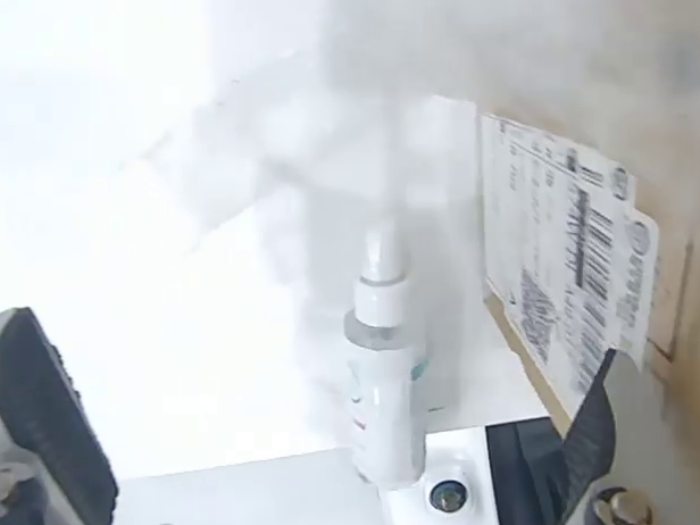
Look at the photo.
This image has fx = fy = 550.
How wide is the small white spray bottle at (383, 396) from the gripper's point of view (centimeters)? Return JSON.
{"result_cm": 3.7}

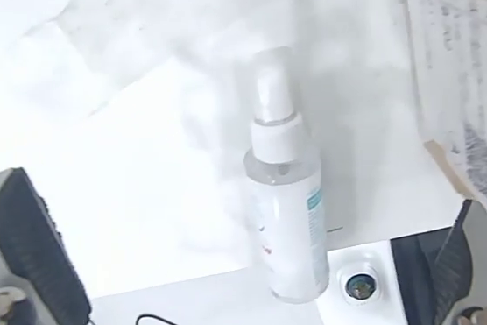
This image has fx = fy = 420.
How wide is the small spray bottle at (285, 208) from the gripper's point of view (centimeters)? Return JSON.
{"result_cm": 3.8}

